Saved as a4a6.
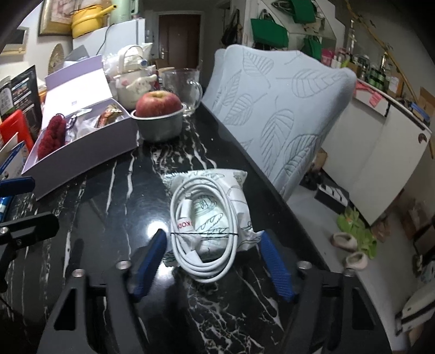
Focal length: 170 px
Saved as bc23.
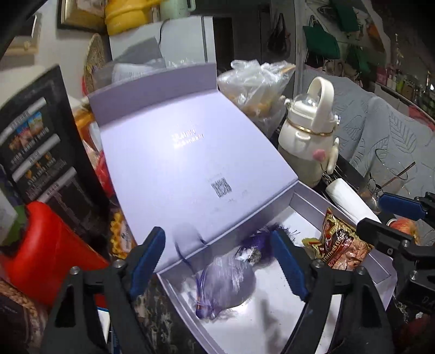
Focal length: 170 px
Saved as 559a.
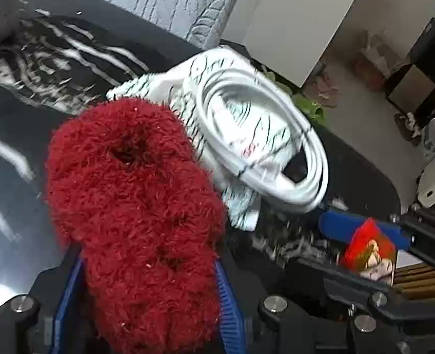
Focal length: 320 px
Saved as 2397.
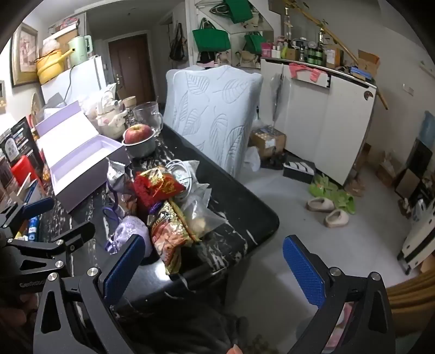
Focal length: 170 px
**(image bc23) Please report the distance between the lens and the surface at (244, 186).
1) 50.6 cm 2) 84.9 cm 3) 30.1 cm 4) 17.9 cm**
4)

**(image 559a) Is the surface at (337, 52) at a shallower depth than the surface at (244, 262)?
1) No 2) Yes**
1)

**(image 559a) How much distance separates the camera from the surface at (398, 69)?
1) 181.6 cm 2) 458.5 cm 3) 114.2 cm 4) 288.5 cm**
1)

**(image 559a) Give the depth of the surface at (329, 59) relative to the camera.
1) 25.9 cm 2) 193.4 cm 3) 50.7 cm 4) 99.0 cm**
2)

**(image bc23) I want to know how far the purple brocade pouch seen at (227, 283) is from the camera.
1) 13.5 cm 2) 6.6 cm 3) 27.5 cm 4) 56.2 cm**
1)

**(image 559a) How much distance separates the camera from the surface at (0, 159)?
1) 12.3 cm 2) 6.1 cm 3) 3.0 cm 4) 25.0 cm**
1)

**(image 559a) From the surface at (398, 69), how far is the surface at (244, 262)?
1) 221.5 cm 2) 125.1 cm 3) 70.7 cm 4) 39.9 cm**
1)

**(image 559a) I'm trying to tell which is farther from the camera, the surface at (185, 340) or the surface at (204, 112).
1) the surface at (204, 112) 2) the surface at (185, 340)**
1)

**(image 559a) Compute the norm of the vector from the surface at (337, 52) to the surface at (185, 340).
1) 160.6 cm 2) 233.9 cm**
2)

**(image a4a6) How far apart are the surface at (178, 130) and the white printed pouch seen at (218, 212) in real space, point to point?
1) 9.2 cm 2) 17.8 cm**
2)

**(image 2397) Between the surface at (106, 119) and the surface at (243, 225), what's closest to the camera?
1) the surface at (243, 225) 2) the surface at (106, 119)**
1)

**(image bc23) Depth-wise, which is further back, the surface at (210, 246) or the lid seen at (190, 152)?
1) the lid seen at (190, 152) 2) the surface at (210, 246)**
1)

